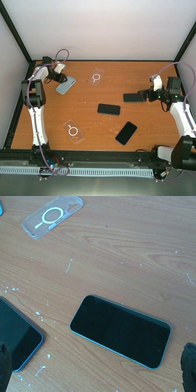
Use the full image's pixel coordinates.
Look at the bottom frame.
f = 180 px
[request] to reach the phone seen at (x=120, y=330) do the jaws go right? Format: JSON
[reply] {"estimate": true}
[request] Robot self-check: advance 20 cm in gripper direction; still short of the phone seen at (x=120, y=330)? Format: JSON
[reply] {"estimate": false}
